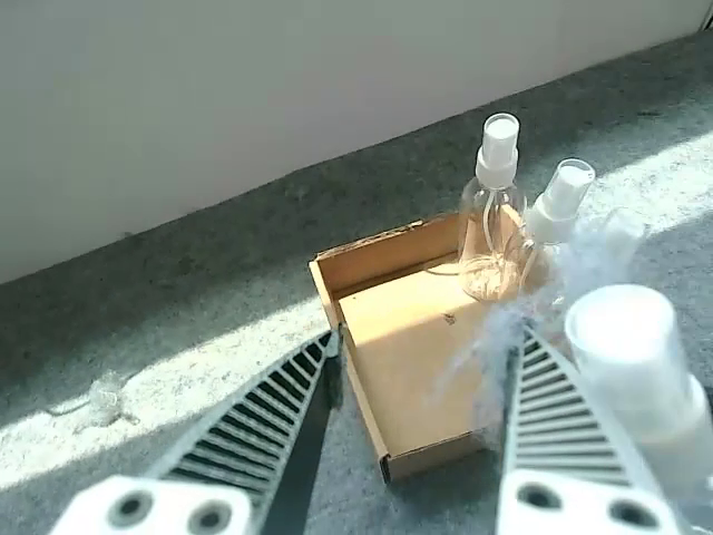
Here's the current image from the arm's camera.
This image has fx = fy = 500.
From where the picture was taken, the box at x=411, y=356 is about 14 inches away.
The z-distance from the camera to the pale wall at x=222, y=100 is 16 inches.
Looking at the spot at x=37, y=222 and the spot at x=107, y=476, the camera sits closer to the spot at x=107, y=476.
The depth at the spot at x=67, y=231 is 17 inches.
The Euclidean distance from the pale wall at x=222, y=100 to the box at x=411, y=356 measures 10 inches.
The z-distance from the camera to the spot at x=525, y=484 is 3 inches.
The estimated depth of the spot at x=537, y=242 from the camera is 11 inches.
